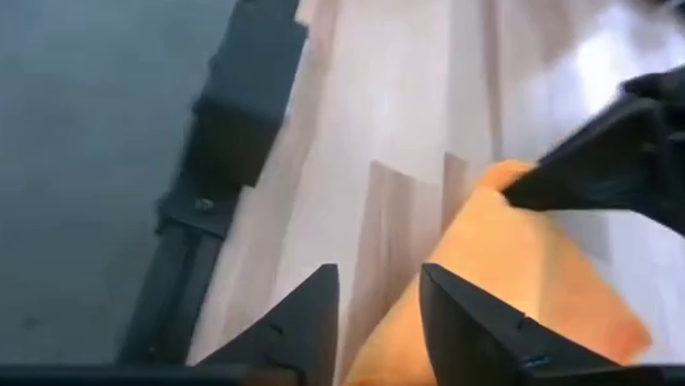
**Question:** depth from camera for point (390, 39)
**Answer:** ~260mm.

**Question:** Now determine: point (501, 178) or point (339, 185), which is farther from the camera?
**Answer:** Point (501, 178).

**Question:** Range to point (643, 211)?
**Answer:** ~206mm.

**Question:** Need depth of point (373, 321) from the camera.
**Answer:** ~178mm.

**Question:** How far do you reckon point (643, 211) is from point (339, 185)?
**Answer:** ~149mm.

